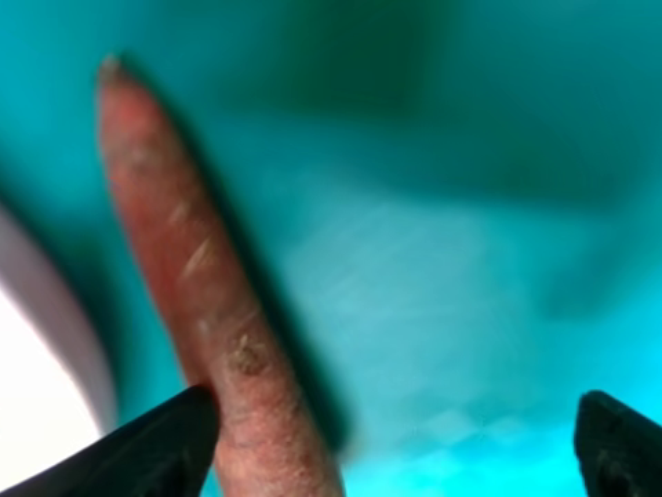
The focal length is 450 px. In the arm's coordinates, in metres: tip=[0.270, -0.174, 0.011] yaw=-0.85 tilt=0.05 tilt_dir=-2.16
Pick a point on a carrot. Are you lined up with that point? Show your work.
Carrot: at (273, 461)
Going straight down, the gripper lands at: (394, 349)
Gap right in the image ≈ -0.028 m
Gap up in the image ≈ -0.018 m
Image right, in the arm's axes = (cos(yaw), sin(yaw)) = (cos(-0.85), sin(-0.85)) = (0.660, -0.751)
Image up, in the arm's axes = (-sin(yaw), cos(yaw)) = (0.751, 0.660)
Move = gap right · image right + gap up · image up = -0.028 · (0.660, -0.751) + (-0.018) · (0.751, 0.660) = (-0.032, 0.009) m
New position = tip + move = (0.270, -0.174) + (-0.032, 0.009) = (0.238, -0.165) m
Length of the move = √((-0.032)² + 0.009²) = 0.033 m
Lined up (within 0.02 m)? 0.033 ≥ 0.02, so no
